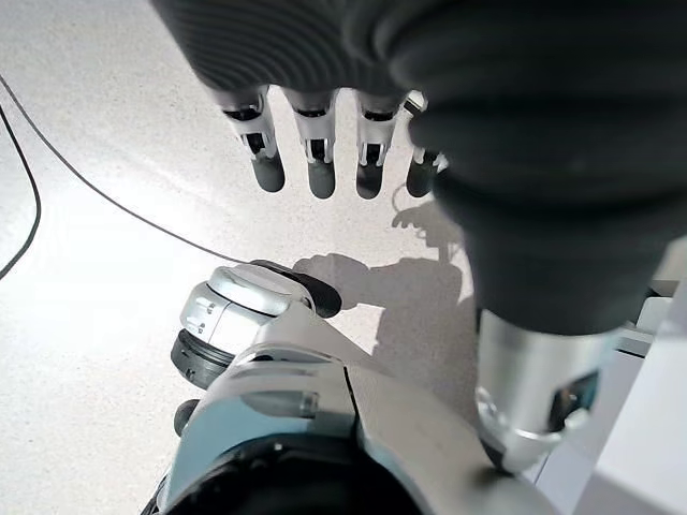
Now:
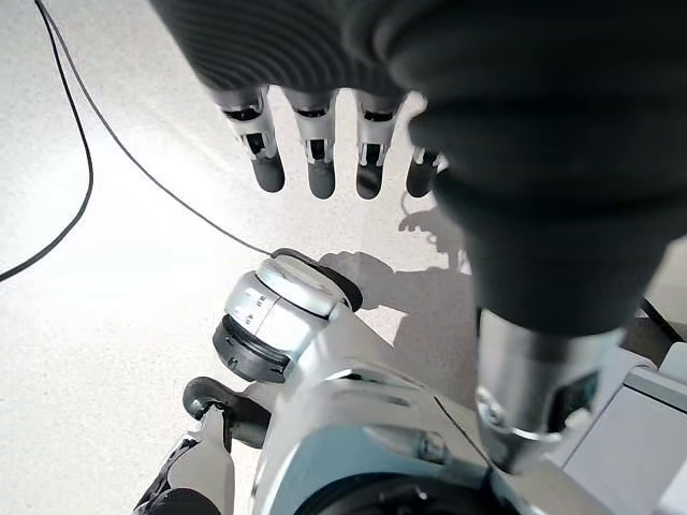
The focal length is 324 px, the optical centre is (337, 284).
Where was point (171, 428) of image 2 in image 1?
[165, 458]
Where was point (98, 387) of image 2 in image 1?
[84, 427]
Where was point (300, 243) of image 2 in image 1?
[271, 252]
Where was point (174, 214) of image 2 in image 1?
[140, 240]
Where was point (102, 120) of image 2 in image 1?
[54, 157]
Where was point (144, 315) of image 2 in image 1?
[122, 347]
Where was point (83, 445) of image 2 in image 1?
[76, 489]
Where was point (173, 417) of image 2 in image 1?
[166, 447]
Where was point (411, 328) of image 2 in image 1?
[394, 323]
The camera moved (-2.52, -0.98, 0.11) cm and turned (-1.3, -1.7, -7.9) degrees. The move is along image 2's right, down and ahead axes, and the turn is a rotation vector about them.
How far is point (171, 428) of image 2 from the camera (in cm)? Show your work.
In image 1: (165, 458)
Lens distortion: small
Corrected for the turn = (165, 458) rotated by (1.3, 1.7, 7.9) degrees = (158, 422)
Disparity in x = 158 − 171 = -13 px
Pixels from centre = 158 − 337 = -179 px
Depth = (focal length × move right − pixels from centre × move ahead) / disparity = (324 × (-2.52) − (-179) × 0.11) / (-13) = (-816.48 − (-19.69)) / (-13) = -796.79 / (-13) = 61.3 cm
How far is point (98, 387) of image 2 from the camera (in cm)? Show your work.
In image 1: (84, 427)
Lens distortion: small
Corrected for the turn = (84, 427) rotated by (1.3, 1.7, 7.9) degrees = (85, 381)
Disparity in x = 85 − 98 = -13 px
Pixels from centre = 85 − 337 = -252 px
Depth = (focal length × move right − pixels from centre × move ahead) / disparity = (324 × (-2.52) − (-252) × 0.11) / (-13) = (-816.48 − (-27.72)) / (-13) = -788.76 / (-13) = 60.7 cm
